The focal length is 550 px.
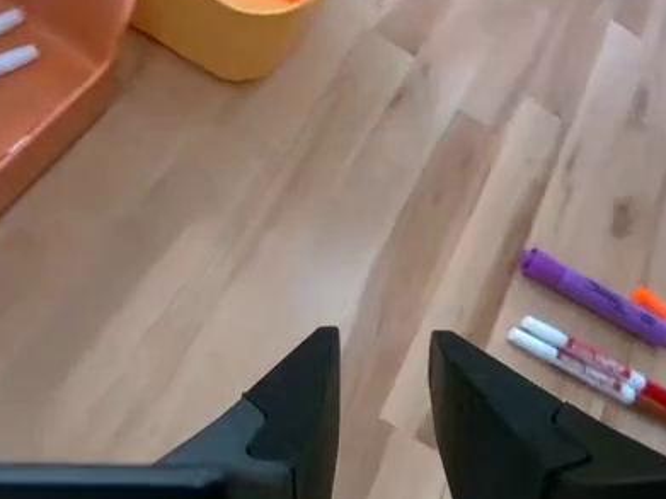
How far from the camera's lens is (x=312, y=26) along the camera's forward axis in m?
0.402

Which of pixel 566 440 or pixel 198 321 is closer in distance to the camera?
pixel 566 440

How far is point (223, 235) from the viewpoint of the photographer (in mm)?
324

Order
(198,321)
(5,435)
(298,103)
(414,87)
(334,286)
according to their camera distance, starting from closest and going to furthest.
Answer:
(5,435), (198,321), (334,286), (298,103), (414,87)

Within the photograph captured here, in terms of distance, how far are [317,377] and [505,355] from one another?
0.288 m

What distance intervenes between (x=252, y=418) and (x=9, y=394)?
249mm

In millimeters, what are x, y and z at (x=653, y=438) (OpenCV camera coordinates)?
(207, 123, 348)

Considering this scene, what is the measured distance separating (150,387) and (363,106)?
0.230 metres

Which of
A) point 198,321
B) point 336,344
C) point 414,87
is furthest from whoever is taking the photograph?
point 414,87

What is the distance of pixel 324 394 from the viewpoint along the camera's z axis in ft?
0.248

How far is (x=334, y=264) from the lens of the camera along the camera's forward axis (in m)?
0.335

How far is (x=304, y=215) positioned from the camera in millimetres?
342

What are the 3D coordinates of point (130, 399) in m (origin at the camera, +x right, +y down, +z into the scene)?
(-0.102, 0.075, 0.277)

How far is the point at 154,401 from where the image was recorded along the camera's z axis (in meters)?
0.280

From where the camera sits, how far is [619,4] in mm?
515

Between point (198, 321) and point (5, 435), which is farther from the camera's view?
point (198, 321)

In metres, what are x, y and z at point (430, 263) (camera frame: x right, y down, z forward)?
(0.062, 0.009, 0.353)

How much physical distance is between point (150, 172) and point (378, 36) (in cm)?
20.3

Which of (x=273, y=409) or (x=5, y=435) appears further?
(x=5, y=435)

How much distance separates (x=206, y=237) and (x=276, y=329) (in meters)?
0.067

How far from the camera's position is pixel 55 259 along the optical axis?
0.963ft

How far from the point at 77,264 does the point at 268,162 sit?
126 millimetres

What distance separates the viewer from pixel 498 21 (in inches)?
18.08
